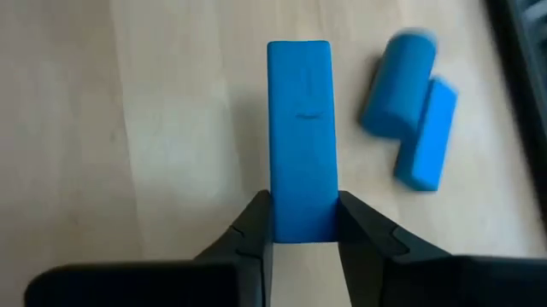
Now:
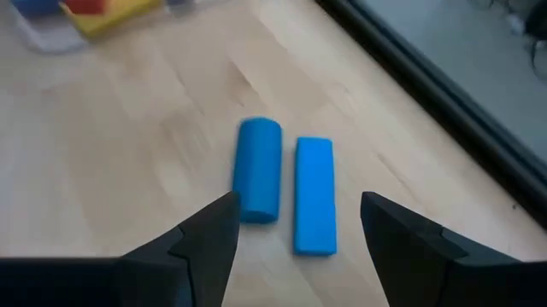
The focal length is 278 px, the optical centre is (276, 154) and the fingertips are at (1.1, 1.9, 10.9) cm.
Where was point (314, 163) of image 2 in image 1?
[440, 110]
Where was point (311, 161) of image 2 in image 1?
[438, 107]
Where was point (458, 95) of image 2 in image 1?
out of view
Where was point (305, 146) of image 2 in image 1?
[437, 91]
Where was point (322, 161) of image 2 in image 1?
[446, 111]
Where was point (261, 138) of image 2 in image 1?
[415, 56]
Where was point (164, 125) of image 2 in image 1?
out of view
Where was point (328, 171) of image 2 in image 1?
[448, 122]
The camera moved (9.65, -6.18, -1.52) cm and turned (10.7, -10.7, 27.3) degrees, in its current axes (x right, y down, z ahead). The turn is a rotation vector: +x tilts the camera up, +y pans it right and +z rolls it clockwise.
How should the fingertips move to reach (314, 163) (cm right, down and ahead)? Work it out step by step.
Match in image 1: (440, 110)
Lens distortion: small
Corrected for the turn = (440, 110) rotated by (-10.7, 10.7, -27.3) degrees = (477, 69)
Disparity in x = 477 - 314 = 163 px
Pixels from centre = 477 - 276 = 201 px
Depth = (focal length * move right - pixels from centre * move ahead) / disparity = (278 * 9.65 - 201 * (-1.52)) / 163 = (2682.7 - (-305.52)) / 163 = 2988.22 / 163 = 18.3 cm
Right of the camera = (x - centre x) * depth / focal length = (314 - 276) * 18.3 / 278 = 2.5 cm
Down from the camera = (y - centre y) * depth / focal length = (163 - 154) * 18.3 / 278 = 0.6 cm
From the fingertips = (right, down, depth) - fingertips = (2.5, 0.6, 18.3) - (1.1, 1.9, 10.9) = (1.4, -1.3, 7.4) cm
Is that point where the fingertips would close? no
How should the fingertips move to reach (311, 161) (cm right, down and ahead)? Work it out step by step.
Match in image 1: (438, 107)
Lens distortion: small
Corrected for the turn = (438, 107) rotated by (-10.7, 10.7, -27.3) degrees = (473, 68)
Disparity in x = 473 - 311 = 162 px
Pixels from centre = 473 - 276 = 197 px
Depth = (focal length * move right - pixels from centre * move ahead) / disparity = (278 * 9.65 - 197 * (-1.52)) / 162 = (2682.7 - (-299.44)) / 162 = 2982.14 / 162 = 18.4 cm
Right of the camera = (x - centre x) * depth / focal length = (311 - 276) * 18.4 / 278 = 2.3 cm
Down from the camera = (y - centre y) * depth / focal length = (161 - 154) * 18.4 / 278 = 0.5 cm
From the fingertips = (right, down, depth) - fingertips = (2.3, 0.5, 18.4) - (1.1, 1.9, 10.9) = (1.2, -1.4, 7.5) cm
Is that point where the fingertips would close? no
